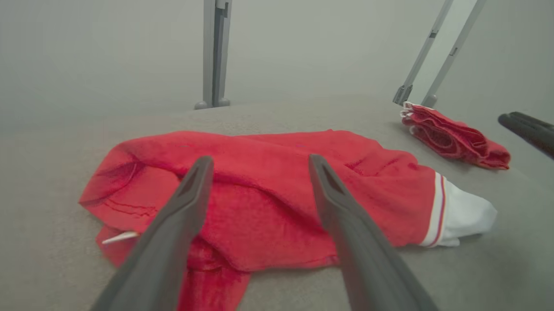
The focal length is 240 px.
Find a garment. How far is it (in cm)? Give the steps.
Position in the image: (458, 141)
Edges: (446, 157), (462, 122)
Size in the image = √((462 − 446)² + (157 − 122)²) = 38 px
Real size ≈ 6.0 cm
Depth = focal length × real size / size in the image = 240 × 6.0 / 38 = 37.9 cm
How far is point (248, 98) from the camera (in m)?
0.80
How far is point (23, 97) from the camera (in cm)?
48.8
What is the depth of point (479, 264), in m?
0.24
